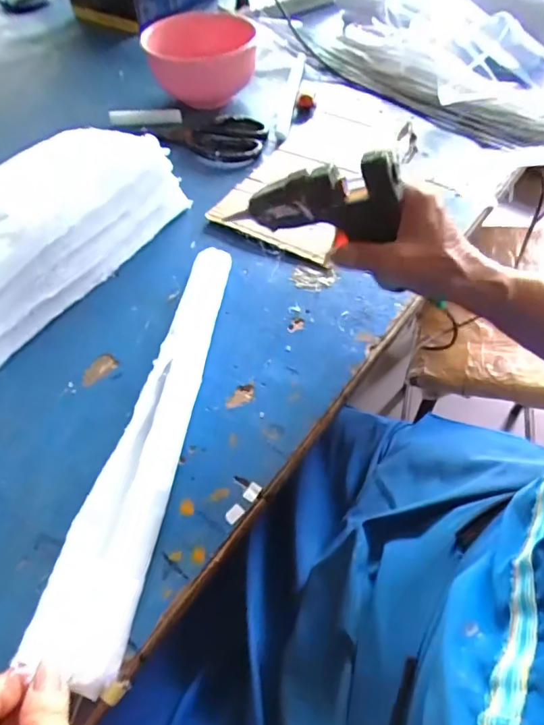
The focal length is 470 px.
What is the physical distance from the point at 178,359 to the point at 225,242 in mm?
158

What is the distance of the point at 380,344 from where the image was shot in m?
0.391

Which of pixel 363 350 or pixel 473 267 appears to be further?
pixel 363 350

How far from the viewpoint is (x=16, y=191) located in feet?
1.377

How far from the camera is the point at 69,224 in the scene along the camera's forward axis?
16.09 inches

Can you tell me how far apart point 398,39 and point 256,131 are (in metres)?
0.275

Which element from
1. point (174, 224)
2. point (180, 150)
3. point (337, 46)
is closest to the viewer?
point (174, 224)

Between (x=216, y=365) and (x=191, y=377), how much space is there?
2.5 centimetres

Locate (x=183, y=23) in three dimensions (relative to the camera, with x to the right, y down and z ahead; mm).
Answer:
(-114, -435, 606)

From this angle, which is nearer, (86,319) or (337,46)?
(86,319)

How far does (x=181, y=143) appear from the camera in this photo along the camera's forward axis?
1.955 feet

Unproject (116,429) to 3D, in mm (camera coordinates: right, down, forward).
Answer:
(-117, 51, 356)

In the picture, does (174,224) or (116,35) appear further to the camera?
(116,35)

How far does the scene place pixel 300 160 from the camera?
1.797 ft

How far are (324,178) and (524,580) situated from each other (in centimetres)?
25.5

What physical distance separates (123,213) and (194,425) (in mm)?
226

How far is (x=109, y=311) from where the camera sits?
1.395 ft

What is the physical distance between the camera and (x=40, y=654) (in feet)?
0.795

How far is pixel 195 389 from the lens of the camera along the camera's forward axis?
0.363 metres

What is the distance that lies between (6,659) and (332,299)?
1.119ft

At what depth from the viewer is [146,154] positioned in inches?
18.09

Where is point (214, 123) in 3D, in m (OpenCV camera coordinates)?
(-0.073, -0.305, 0.602)

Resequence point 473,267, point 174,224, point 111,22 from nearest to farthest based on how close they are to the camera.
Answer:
point 473,267 → point 174,224 → point 111,22
